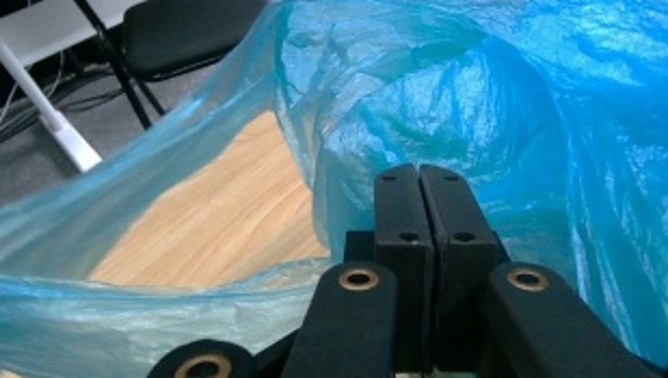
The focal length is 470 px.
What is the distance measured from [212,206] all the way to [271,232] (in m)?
0.071

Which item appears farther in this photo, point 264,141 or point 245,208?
point 264,141

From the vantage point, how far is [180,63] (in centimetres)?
104.9

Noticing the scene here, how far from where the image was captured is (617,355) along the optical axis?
0.180 ft

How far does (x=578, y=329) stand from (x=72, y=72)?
2179 millimetres

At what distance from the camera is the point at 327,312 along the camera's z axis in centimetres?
6.6

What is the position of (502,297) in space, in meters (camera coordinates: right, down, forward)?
(0.025, 0.016, 0.069)

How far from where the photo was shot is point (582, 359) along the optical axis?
55 mm

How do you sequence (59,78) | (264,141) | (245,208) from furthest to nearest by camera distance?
(59,78), (264,141), (245,208)

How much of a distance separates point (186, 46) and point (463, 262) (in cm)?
108.8

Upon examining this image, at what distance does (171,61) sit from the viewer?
1044 mm

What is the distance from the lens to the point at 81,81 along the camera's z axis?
1913mm

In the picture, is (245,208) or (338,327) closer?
(338,327)

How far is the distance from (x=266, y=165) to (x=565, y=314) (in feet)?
1.357

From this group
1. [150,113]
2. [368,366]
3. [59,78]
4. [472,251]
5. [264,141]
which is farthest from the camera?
[59,78]

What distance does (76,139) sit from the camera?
1.624 meters

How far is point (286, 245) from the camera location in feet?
1.271

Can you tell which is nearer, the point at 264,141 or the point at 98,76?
the point at 264,141

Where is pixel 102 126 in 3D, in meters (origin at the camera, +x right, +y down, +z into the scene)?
(-0.811, -0.221, 1.722)

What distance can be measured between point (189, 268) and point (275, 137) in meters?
0.166

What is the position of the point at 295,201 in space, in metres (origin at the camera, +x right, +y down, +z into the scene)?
(-0.034, 0.012, 0.422)

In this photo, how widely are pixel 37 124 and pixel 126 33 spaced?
34.95 inches

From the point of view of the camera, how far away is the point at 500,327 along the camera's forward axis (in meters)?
0.067
